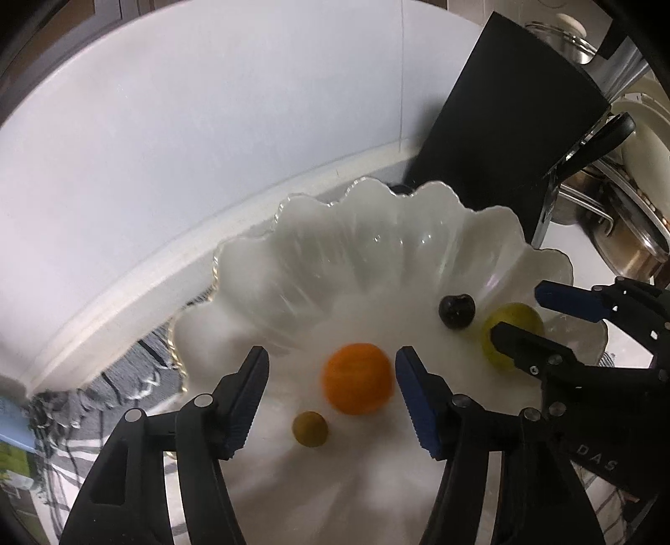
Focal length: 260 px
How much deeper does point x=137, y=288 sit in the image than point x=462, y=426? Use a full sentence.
Point x=137, y=288 is more remote from the camera than point x=462, y=426 by 12.1 cm.
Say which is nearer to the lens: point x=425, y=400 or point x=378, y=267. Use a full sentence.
Comparing how far point x=425, y=400 and point x=378, y=267 are from the camera, the nearer is point x=425, y=400.
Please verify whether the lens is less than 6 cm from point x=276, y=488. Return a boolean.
false
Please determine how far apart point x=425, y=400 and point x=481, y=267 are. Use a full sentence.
Point x=425, y=400 and point x=481, y=267 sit about 15.3 cm from each other.
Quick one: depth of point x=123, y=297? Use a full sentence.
Judging by eye, point x=123, y=297 is 17.8 cm from the camera.
